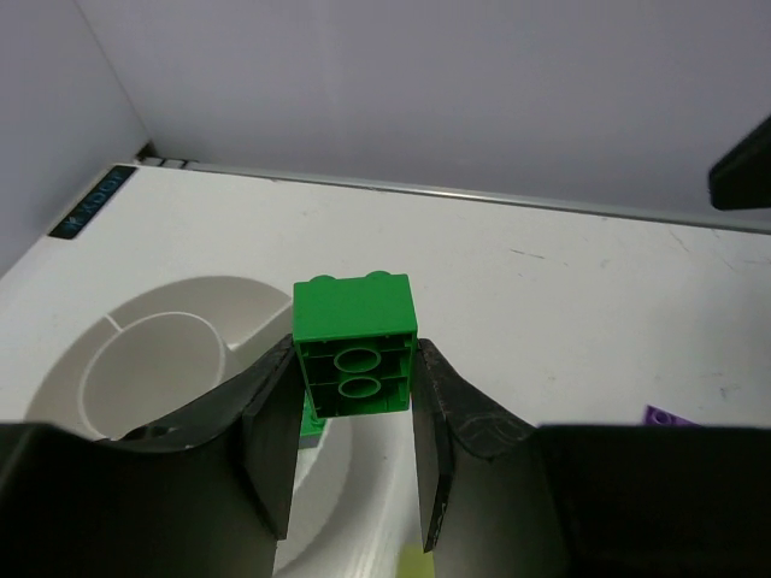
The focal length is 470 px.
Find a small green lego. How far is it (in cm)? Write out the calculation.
Position in the image: (354, 334)
Edge pixels: (296, 349), (415, 338)
Apparent span = sqrt((415 - 296)**2 + (349 - 338)**2) = 120 px
Physical span ~ 3.2 cm
Distance = focal length * physical span / apparent span = 470 * 3.2 / 120 = 12.5 cm
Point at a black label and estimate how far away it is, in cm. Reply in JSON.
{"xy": [78, 217], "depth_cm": 45.9}
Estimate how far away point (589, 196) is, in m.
0.44
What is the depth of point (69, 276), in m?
0.41
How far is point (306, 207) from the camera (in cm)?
43.4
